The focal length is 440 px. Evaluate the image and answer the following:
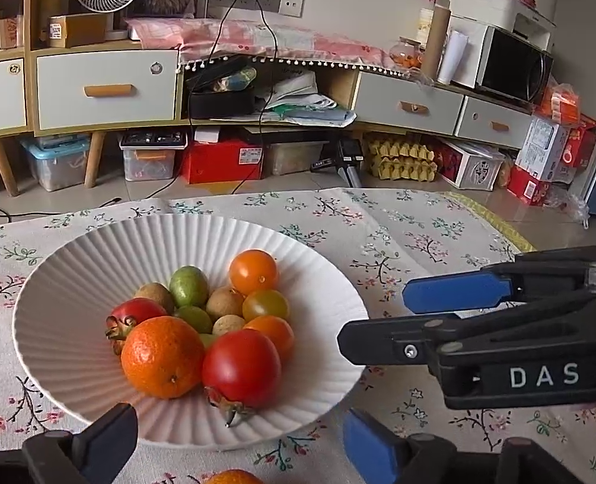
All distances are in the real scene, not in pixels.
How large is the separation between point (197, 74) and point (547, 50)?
4.688 ft

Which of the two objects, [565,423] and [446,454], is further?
[565,423]

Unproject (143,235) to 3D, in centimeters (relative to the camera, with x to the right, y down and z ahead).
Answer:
(-11.3, -0.7, 31.4)

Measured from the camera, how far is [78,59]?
3.024 feet

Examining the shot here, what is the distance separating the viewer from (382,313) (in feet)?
1.122

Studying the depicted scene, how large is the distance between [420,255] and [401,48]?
1.330 m

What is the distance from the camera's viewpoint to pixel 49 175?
3.513 ft

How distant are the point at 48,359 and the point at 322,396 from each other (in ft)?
0.465

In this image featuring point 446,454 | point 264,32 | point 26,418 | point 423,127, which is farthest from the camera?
point 423,127

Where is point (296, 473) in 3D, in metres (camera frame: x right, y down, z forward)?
(0.002, 0.120, 0.210)

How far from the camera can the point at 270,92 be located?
4.135 feet

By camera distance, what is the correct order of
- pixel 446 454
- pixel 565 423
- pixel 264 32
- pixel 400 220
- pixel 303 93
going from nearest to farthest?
pixel 446 454
pixel 565 423
pixel 400 220
pixel 264 32
pixel 303 93

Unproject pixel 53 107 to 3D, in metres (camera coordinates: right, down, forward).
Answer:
(-0.594, -0.363, 0.956)

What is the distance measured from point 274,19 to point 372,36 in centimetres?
38.5

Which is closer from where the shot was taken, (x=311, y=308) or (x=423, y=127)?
(x=311, y=308)

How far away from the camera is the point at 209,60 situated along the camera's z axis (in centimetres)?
108.0

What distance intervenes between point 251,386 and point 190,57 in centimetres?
104.9

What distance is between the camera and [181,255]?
1.035ft

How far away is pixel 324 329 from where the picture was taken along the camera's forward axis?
26.9cm

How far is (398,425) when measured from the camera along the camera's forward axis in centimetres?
24.6

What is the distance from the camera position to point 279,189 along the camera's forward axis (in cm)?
131.7

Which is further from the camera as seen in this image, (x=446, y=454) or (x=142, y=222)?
(x=142, y=222)

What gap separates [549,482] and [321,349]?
0.610 feet
